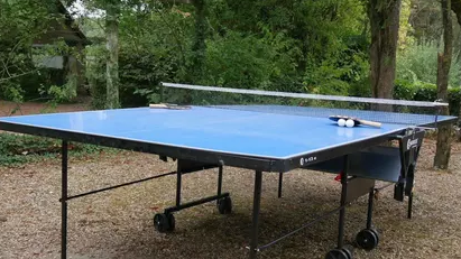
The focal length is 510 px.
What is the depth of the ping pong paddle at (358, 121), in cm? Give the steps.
Opposite edges: (328, 118), (381, 125)
Physical size ≈ 39.1 cm
Size in pixels = √((381 − 328)² + (125 − 118)²) = 53 px
Depth = focal length × physical size / size in pixels = 510 × 39.1 / 53 = 376.2 cm
